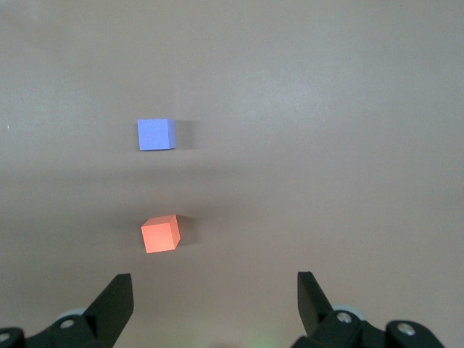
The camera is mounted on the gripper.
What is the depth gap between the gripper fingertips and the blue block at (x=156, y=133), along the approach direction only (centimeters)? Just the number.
40.6

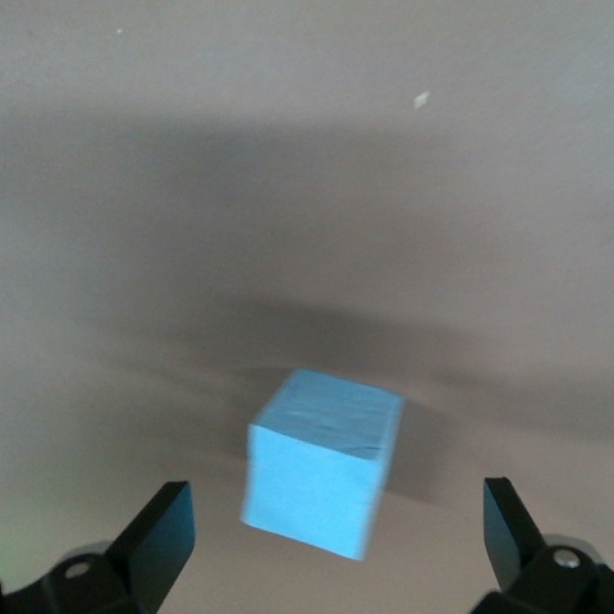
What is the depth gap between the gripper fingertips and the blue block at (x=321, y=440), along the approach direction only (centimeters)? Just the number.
4.8

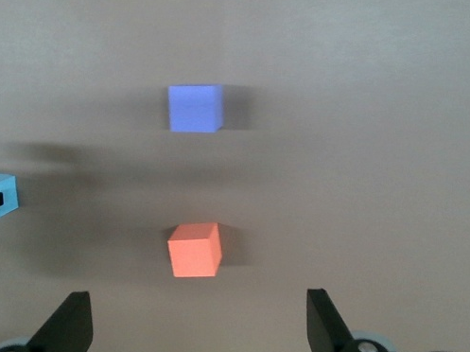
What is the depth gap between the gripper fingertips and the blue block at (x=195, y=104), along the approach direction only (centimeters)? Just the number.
32.3

